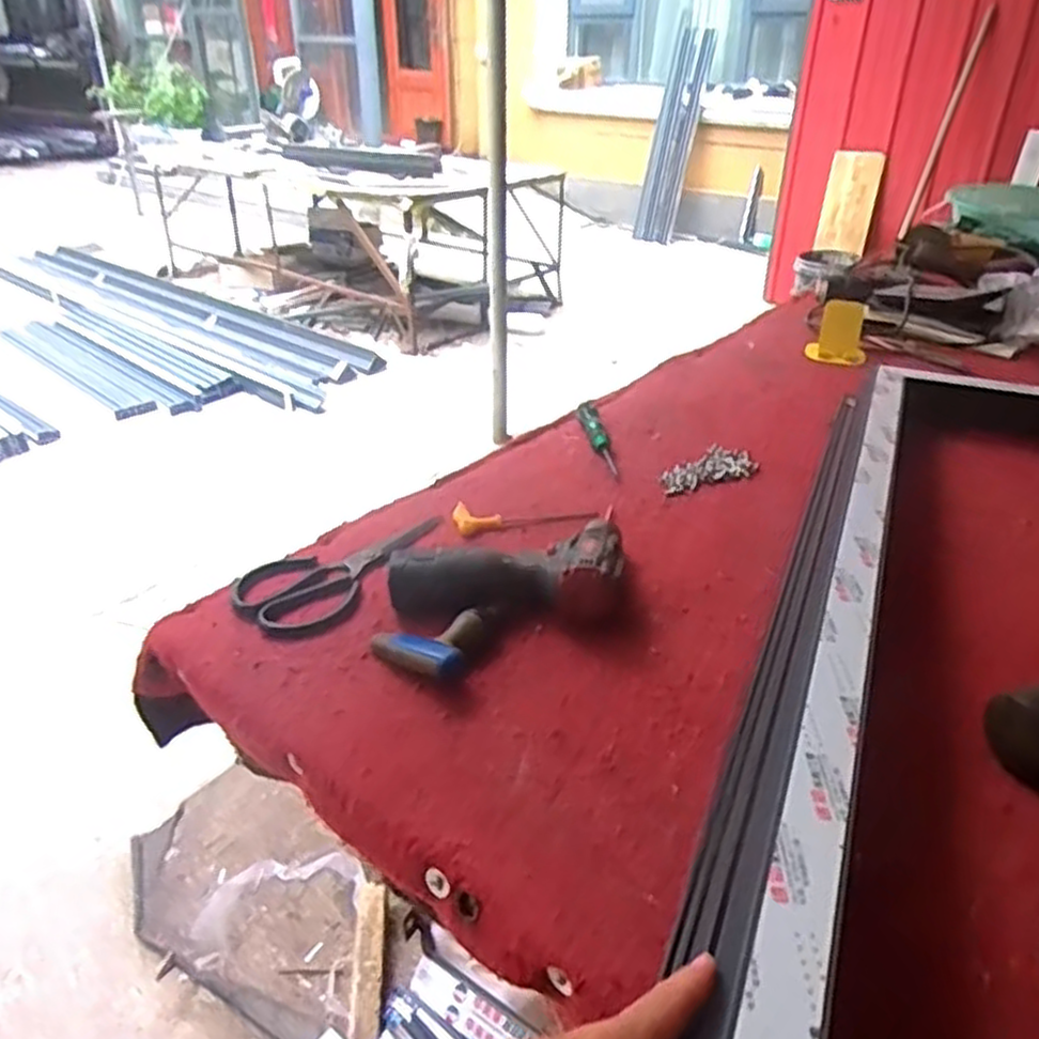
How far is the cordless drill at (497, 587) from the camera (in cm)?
69.5
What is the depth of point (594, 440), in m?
0.99
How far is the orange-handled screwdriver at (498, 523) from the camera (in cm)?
84.5
